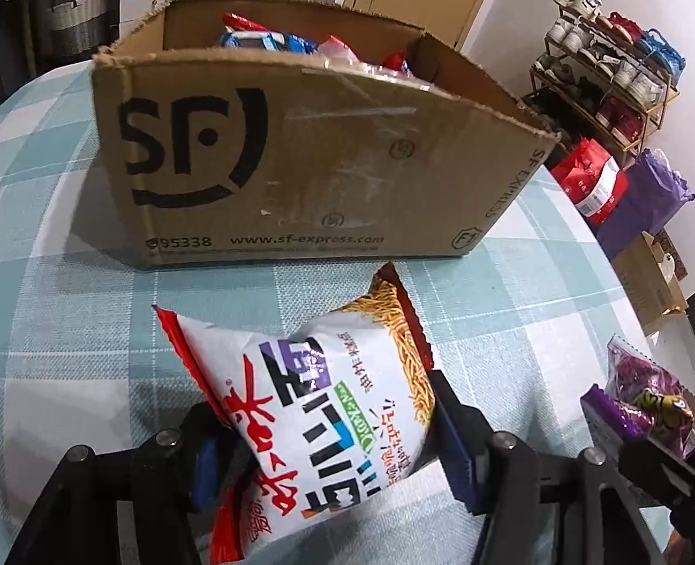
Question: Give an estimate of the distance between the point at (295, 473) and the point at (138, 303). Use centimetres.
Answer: I'd say 11.3 centimetres.

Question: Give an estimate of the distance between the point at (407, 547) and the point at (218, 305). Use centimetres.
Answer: I'd say 14.1 centimetres.

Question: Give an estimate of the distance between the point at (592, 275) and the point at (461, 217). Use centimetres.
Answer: I'd say 20.5 centimetres.

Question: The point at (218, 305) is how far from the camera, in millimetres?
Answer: The depth is 146 millimetres.

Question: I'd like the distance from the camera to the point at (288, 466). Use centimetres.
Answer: About 7.2 centimetres from the camera.

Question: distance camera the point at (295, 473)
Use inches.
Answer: That's 2.9 inches.

